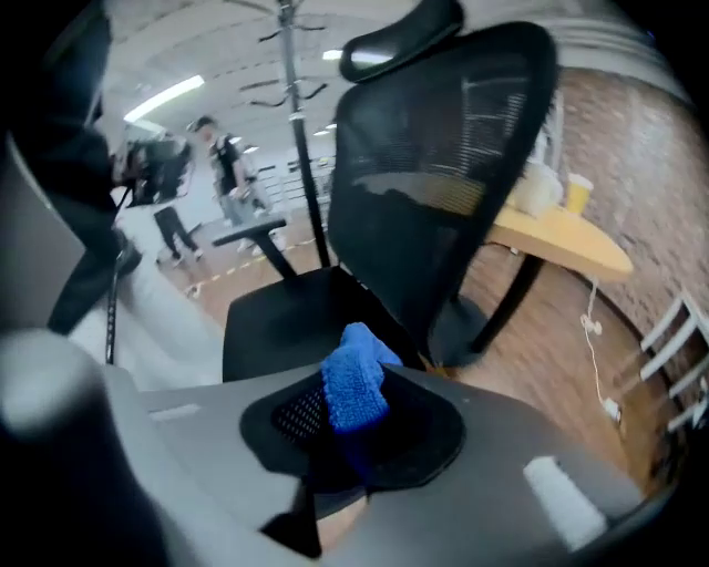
Depth estimate for the spot at column 487, row 175, please. Tell me briefly.
13.3 centimetres from the camera.
For the log: distance between the small fuzzy blue cloth seen at column 356, row 382 and the spot at column 485, row 258? Tell me briefly.
~185.6 centimetres
Please tell me the depth of the small fuzzy blue cloth seen at column 356, row 382 as seen from the camera. Tell me briefly.
About 7.9 centimetres from the camera.
Depth reading at the spot at column 285, row 163? Answer in a sentence.
The camera is 216.6 centimetres from the spot at column 285, row 163.
Which has the lower depth value, the spot at column 373, row 147 or the spot at column 291, row 332? Answer in a sentence.
The spot at column 373, row 147 is the nearer one.
I want to know how far the spot at column 400, row 298 is from the camera. Answer in a sentence.
The depth is 29.6 centimetres.
How far is the spot at column 285, row 163 away from the spot at column 267, row 240? Tell me briefly.
Around 251.0 centimetres, point to point.
Report the depth value at the spot at column 485, row 258. Answer in a sentence.
The spot at column 485, row 258 sits about 141.0 centimetres away.
